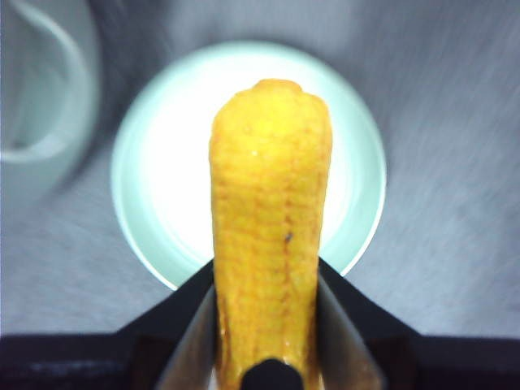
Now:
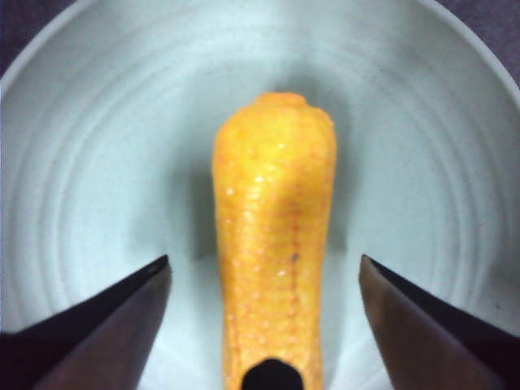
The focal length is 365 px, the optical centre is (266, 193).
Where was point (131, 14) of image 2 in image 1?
[201, 67]
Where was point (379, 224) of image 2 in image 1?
hidden
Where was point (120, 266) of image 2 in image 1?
[184, 187]
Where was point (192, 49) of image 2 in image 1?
[227, 83]
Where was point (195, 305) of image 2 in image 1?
on the gripper
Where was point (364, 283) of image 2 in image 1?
on the gripper
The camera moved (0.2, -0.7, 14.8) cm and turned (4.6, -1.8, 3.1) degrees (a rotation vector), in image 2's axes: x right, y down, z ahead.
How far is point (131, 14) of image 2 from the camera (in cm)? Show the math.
Same point in image 1: (201, 67)
Lens distortion: small
With the camera's turn undone = (201, 67) rotated by (-4.6, 1.8, -3.1) degrees = (208, 103)
Disparity in y = 103 - 14 = 89 px
Pixels from centre = 103 - 193 = -90 px
Depth = (focal length * move down - pixels from centre * move ahead) / disparity = (365 * (-0.7) - (-90) * 14.8) / 89 = (-255.5 - (-1332)) / 89 = 1076.5 / 89 = 12.1 cm
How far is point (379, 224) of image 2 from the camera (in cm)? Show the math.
Same point in image 1: hidden, so can't triangulate
Depth by eye ≈ 14.5 cm
